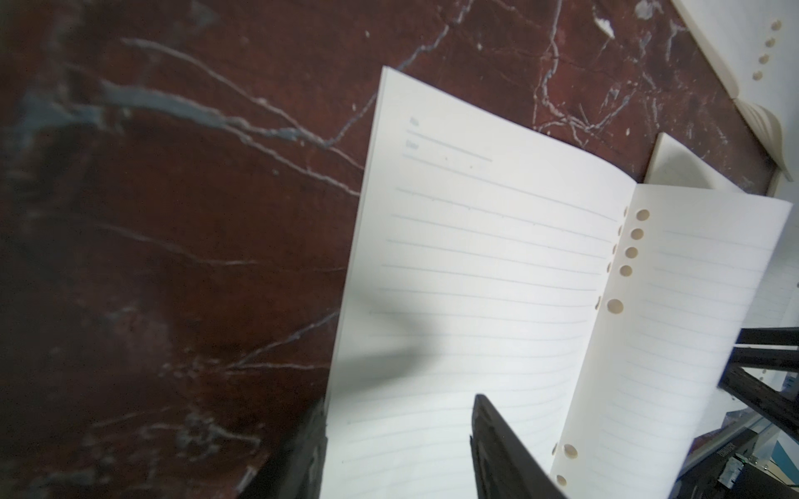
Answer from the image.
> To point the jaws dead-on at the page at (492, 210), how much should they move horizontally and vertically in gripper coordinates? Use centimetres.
Move 3.7 cm right and 5.1 cm up.
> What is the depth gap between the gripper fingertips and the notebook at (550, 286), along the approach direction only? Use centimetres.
Around 5.0 cm to go.
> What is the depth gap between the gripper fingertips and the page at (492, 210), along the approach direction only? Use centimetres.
Around 4.3 cm to go.
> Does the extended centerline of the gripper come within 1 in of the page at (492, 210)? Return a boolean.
False
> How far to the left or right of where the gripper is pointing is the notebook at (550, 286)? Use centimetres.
Close to 7.4 cm right.
